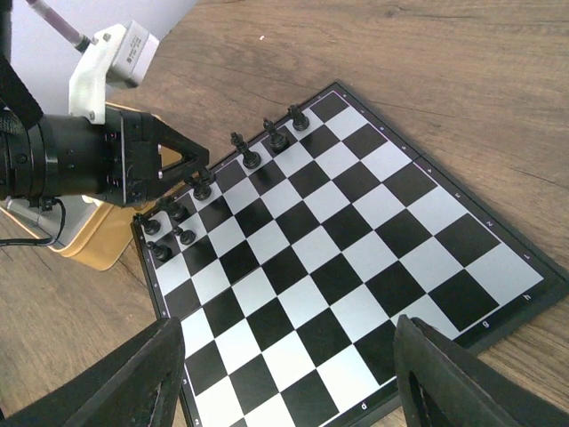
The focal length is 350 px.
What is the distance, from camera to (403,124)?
33.9cm

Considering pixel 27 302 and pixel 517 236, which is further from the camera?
pixel 27 302

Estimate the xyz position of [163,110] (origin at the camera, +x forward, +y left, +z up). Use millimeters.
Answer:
(498, 172, 148)

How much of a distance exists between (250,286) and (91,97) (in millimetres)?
186

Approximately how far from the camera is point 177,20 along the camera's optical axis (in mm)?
684

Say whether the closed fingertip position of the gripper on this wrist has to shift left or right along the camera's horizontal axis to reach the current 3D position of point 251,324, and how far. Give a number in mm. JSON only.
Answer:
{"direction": "left", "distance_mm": 27}

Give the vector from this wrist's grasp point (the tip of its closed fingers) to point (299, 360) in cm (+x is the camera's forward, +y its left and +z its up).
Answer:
(15.7, -1.0, -7.3)

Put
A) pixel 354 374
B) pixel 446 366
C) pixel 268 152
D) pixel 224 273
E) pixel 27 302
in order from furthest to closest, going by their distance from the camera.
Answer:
pixel 27 302
pixel 268 152
pixel 224 273
pixel 354 374
pixel 446 366

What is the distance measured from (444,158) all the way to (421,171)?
34 millimetres

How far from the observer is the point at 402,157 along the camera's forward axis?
30.3 centimetres

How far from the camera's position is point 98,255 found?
370 mm

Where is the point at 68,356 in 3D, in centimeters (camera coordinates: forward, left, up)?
(35.1, 21.9, -14.6)

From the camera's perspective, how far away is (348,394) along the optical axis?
9.10 inches

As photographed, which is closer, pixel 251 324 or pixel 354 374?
pixel 354 374

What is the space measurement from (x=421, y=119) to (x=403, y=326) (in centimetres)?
28.7

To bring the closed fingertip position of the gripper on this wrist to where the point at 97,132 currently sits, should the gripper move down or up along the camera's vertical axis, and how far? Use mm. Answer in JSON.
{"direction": "up", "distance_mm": 90}

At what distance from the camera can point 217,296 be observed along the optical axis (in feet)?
0.993

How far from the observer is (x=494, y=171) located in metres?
0.284

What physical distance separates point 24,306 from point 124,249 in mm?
147

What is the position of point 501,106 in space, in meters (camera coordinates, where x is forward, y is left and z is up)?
(0.310, -0.198, 0.097)

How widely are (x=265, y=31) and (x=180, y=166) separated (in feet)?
1.005

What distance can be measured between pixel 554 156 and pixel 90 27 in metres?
0.677

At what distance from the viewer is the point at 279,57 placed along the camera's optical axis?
0.461 m

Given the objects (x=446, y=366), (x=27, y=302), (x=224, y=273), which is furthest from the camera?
(x=27, y=302)

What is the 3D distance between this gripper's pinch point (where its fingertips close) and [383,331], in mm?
169

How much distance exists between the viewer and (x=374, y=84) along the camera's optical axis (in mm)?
377

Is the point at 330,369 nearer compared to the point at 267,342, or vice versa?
the point at 330,369
